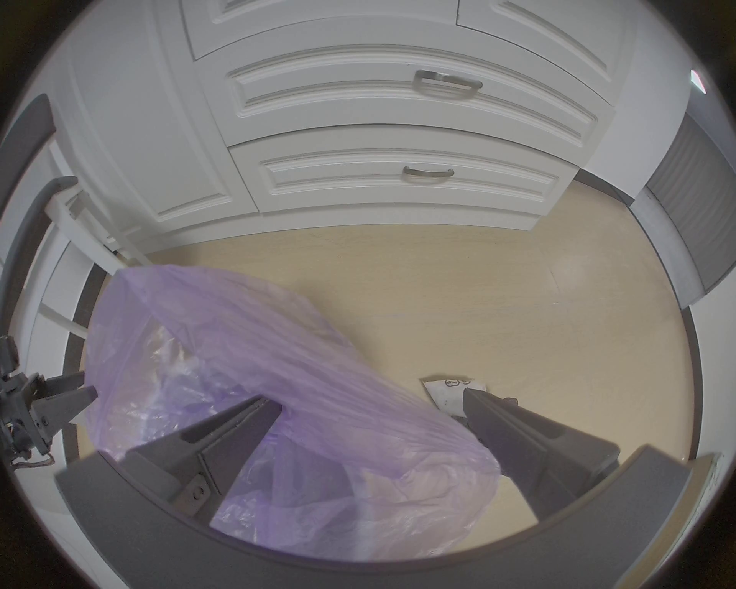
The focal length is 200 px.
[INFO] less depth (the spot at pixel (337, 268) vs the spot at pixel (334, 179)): spot at pixel (334, 179)
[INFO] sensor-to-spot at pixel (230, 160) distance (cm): 30.6
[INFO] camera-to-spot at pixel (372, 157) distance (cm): 34.3
